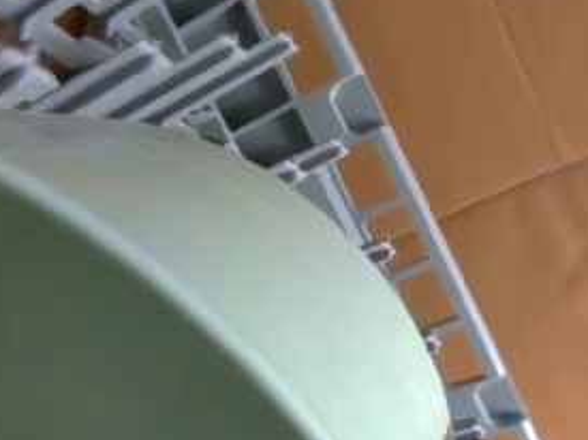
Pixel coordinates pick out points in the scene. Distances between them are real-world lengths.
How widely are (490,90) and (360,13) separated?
0.10 meters

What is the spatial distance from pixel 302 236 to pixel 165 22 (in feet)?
1.07

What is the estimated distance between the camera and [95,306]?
0.12 metres

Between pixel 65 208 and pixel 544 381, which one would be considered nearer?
pixel 65 208

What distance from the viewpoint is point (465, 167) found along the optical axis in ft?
1.52

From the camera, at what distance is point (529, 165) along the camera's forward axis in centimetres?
44.5

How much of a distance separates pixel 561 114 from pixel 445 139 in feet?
0.26

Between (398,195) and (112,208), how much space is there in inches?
12.73

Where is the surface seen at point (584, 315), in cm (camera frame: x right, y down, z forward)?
(20.3, 6.7, 45.9)

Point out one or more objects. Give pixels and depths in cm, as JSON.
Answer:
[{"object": "bowl", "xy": [43, 362], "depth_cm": 13.1}]

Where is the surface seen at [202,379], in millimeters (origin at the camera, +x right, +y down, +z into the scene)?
(-15, 27, 120)

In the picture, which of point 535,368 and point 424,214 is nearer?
point 424,214

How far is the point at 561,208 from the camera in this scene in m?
0.44

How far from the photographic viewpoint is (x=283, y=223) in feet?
0.32

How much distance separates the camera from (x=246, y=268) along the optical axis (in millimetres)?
80

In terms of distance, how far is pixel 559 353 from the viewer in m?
0.47

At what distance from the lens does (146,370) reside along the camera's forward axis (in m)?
0.12
